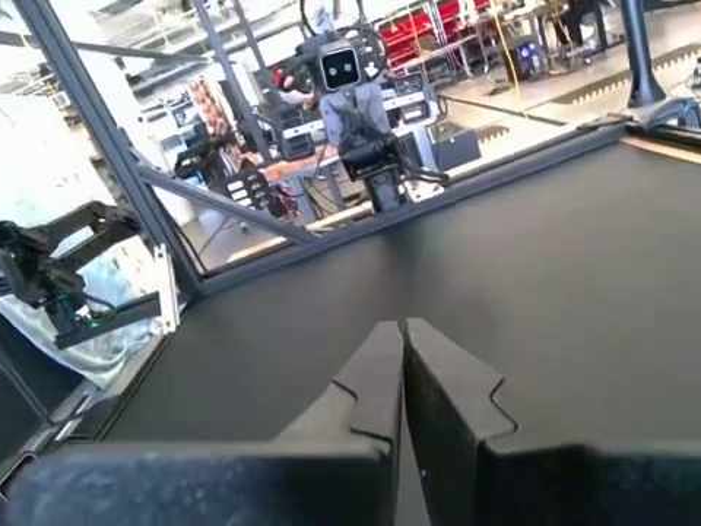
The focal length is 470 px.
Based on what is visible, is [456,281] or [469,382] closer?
[469,382]

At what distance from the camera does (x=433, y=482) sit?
79 millimetres

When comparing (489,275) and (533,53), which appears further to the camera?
(533,53)

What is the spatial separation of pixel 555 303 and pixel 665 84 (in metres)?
4.162

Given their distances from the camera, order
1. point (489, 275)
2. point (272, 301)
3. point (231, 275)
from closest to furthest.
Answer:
point (489, 275) < point (272, 301) < point (231, 275)

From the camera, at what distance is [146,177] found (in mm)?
729

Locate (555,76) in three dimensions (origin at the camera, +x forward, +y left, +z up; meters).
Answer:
(4.401, -1.925, 1.747)

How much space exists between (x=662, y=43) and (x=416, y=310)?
15.934 ft

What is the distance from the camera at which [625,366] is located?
30.6 cm

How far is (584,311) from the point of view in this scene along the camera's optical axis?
36.9cm

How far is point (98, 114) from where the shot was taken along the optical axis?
2.268 ft

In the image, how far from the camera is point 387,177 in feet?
2.349

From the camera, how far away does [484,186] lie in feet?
2.370

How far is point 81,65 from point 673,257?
0.770 m

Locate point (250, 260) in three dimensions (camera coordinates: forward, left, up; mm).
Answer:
(796, 168, 4)

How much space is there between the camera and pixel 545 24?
14.294ft

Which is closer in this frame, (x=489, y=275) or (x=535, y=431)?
(x=535, y=431)

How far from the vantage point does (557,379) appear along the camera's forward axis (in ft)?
1.043

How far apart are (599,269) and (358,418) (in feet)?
1.352

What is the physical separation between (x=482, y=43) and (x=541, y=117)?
3.544 ft

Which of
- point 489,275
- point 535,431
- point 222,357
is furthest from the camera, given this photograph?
point 222,357

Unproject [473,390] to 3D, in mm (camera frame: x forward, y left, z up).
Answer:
(71, -19, -19)

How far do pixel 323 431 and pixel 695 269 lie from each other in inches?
16.06
